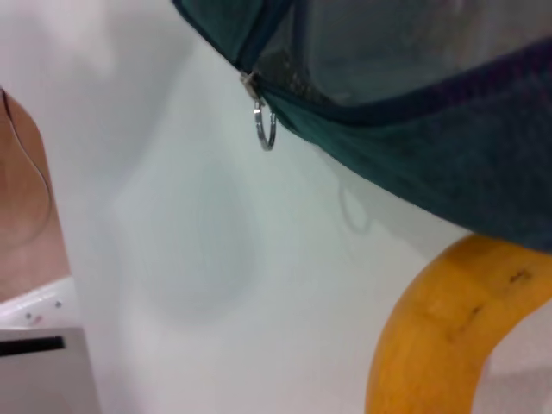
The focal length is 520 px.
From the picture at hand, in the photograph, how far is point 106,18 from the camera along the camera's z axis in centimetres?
31.0

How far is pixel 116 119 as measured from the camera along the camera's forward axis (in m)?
0.30

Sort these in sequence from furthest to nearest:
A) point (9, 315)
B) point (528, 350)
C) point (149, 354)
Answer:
point (9, 315), point (149, 354), point (528, 350)

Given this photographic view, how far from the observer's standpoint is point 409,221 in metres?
0.25

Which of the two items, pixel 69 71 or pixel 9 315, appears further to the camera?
pixel 9 315

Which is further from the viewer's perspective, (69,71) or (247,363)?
(69,71)

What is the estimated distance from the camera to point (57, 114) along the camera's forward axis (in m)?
0.31

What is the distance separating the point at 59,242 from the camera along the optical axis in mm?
1246

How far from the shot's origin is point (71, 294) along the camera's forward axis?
89.4 cm

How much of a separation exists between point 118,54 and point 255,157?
4.16 inches

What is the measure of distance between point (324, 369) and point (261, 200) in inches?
3.53

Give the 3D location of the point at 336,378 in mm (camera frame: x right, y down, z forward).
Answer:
(26, 80, 249)

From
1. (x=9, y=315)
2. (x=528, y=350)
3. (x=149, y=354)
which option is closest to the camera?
(x=528, y=350)

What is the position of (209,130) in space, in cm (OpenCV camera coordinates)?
(-4.0, -4.3, 28.5)

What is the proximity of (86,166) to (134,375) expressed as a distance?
0.12 m

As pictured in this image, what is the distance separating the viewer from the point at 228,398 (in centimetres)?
25.8

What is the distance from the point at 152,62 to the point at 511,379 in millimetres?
244

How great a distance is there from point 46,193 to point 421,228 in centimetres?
120.3

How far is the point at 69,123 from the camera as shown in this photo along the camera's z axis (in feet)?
1.00

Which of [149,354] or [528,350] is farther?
[149,354]

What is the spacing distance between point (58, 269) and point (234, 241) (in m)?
1.09

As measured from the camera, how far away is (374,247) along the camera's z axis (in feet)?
0.84

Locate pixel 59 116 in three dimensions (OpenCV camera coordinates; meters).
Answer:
(-0.129, -0.054, 0.306)
